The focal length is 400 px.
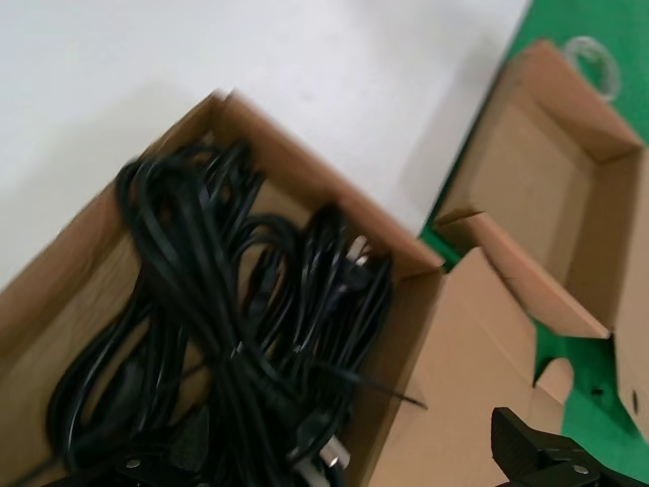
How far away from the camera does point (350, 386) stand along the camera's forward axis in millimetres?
253

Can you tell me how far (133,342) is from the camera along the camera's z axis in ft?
0.731

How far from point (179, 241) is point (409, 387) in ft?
0.525

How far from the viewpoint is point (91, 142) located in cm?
24.3

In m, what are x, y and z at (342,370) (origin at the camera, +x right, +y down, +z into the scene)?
(0.010, 0.078, 0.250)

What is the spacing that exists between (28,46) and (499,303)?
375 millimetres

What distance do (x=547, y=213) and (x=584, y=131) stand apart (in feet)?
0.403

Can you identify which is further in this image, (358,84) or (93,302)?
(358,84)

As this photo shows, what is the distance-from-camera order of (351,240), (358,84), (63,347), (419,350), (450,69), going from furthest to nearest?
(450,69) > (358,84) > (351,240) > (419,350) > (63,347)

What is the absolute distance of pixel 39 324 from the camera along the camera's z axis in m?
0.202

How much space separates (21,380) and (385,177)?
0.278 metres

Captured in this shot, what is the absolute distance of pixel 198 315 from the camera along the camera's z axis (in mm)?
189

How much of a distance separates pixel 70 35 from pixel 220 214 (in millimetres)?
154

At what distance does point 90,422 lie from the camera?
205mm

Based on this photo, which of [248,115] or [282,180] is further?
[282,180]

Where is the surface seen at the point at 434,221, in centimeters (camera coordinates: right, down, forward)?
(9.3, -2.1, 34.2)

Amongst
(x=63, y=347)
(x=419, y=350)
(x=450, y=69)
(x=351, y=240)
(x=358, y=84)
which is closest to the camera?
(x=63, y=347)

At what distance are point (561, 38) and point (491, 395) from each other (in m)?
0.466

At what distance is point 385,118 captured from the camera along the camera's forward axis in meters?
0.350

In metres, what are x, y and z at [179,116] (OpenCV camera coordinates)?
(-0.100, -0.089, 0.270)

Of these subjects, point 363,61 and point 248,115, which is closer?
point 248,115

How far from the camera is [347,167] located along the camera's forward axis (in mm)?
322

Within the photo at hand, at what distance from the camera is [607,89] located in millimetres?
515
